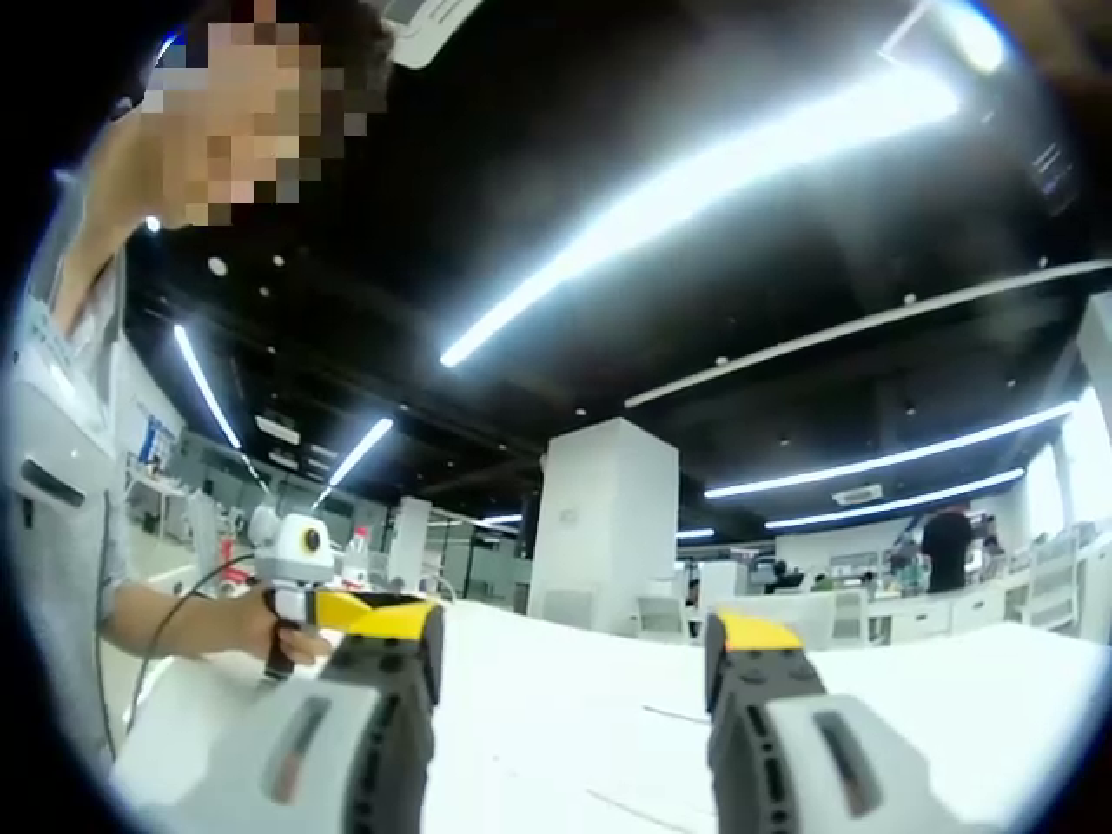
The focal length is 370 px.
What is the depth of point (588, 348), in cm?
292.6
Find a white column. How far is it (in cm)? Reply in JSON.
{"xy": [600, 522], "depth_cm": 306.1}
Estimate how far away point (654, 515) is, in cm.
345.0
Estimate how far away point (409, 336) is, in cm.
289.9
